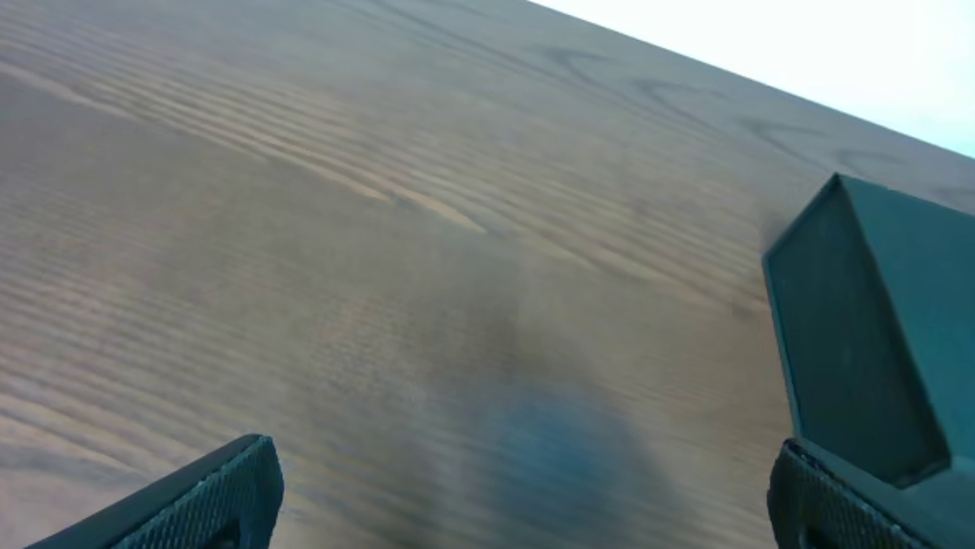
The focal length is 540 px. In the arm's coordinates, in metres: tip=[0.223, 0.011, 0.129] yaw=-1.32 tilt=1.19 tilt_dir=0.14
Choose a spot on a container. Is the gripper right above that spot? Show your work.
Container: at (931, 359)
Spot straight below the gripper: below the picture
Gap right in the picture ≈ 0.200 m
Gap up in the picture ≈ 0.089 m
Picture right, in the arm's axes = (cos(yaw), sin(yaw)) = (cos(-1.32), sin(-1.32)) = (0.248, -0.969)
Picture up, in the arm's axes = (-sin(yaw), cos(yaw)) = (0.969, 0.248)
Move = gap right × picture right + gap up × picture up = 0.200 × (0.248, -0.969) + 0.089 × (0.969, 0.248) = (0.136, -0.172) m
New position = tip + move = (0.223, 0.011) + (0.136, -0.172) = (0.359, -0.161) m
Length of the move = √(0.136² + (-0.172)²) = 0.219 m
Lined up (within 0.02 m)? 0.219 ≥ 0.02, so no
